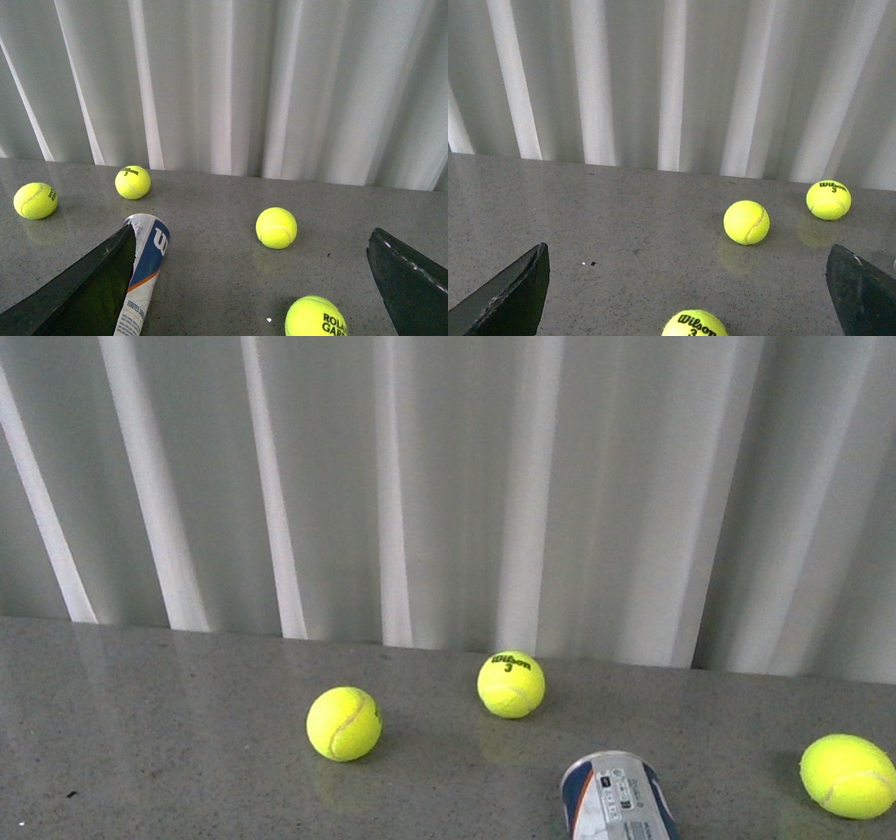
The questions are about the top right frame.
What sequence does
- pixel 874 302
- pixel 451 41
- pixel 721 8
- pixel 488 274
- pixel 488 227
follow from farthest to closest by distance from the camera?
1. pixel 451 41
2. pixel 721 8
3. pixel 488 227
4. pixel 488 274
5. pixel 874 302

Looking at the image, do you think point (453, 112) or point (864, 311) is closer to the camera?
point (864, 311)

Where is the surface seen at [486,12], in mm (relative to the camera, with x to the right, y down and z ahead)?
(-322, -270, 583)

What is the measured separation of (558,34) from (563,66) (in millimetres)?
55

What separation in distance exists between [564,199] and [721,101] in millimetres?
336

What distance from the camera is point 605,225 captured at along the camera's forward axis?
531 millimetres

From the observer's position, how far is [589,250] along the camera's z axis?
47.8 cm

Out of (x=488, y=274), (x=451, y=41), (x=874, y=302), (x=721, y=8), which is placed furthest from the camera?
(x=451, y=41)

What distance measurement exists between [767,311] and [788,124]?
370 millimetres

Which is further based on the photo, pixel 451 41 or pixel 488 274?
pixel 451 41

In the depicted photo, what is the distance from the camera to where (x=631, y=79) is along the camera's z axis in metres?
0.628

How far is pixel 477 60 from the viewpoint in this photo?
2.078 feet

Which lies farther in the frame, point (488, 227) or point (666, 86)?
point (666, 86)

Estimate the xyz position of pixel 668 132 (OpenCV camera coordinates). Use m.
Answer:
(-0.009, -0.068, 0.663)

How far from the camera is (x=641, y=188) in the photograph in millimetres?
642

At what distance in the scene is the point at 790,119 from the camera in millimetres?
650

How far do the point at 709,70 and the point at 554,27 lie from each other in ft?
0.929

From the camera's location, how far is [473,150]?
72.1 cm

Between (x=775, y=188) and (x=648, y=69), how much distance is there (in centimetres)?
33.6

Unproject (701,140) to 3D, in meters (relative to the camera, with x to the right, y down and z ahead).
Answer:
(0.058, -0.055, 0.678)

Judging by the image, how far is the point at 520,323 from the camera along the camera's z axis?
78 millimetres

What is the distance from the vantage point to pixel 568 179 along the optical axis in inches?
25.66

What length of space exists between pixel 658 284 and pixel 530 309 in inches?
14.46
